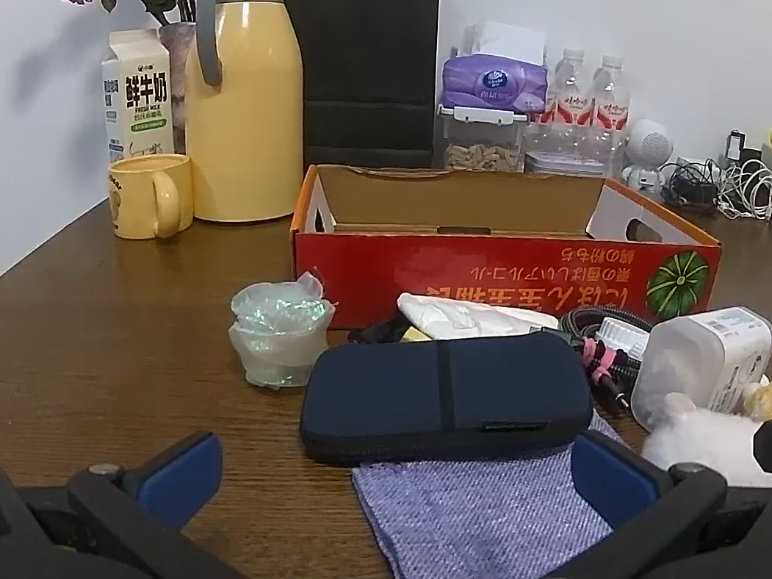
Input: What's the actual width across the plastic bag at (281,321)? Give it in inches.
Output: Roughly 2.2 in.
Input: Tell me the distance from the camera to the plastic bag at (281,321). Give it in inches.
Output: Roughly 11.6 in.
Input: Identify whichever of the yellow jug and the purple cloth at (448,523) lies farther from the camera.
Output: The yellow jug.
